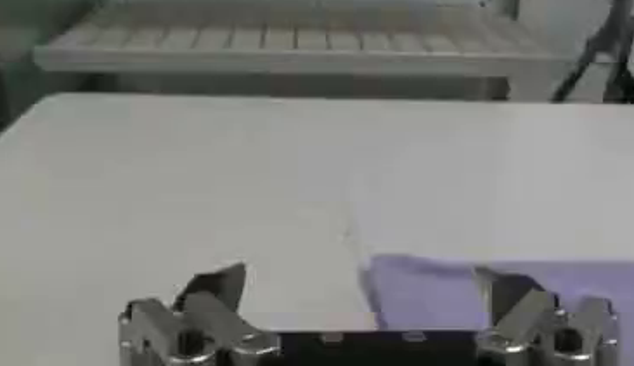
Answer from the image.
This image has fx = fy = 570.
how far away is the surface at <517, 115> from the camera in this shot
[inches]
Maybe 22.0 inches.
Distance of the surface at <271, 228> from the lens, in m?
Roughly 0.370 meters.
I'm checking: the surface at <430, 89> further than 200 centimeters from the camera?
no
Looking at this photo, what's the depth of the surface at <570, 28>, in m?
1.297 meters from the camera.
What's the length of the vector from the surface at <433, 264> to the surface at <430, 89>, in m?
My estimate is 1.010 meters.
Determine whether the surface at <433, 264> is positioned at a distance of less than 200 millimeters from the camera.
no
